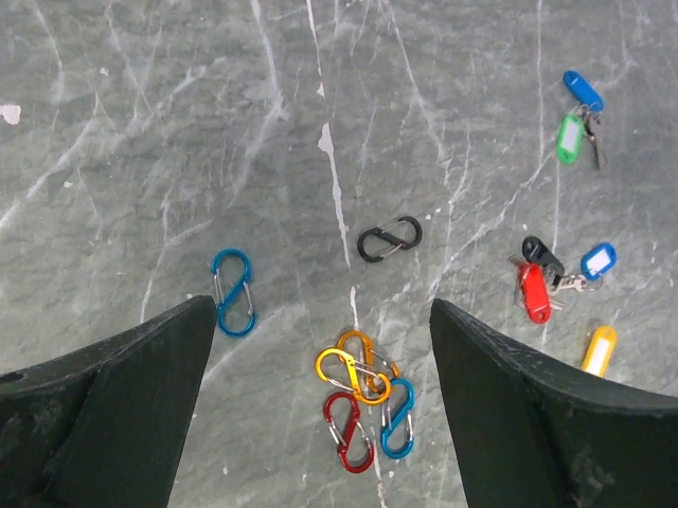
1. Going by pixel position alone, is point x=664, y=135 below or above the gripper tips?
Above
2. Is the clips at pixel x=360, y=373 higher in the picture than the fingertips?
No
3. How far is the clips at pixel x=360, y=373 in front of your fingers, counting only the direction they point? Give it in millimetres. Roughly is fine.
Approx. 33 mm
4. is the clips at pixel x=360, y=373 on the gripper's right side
Yes
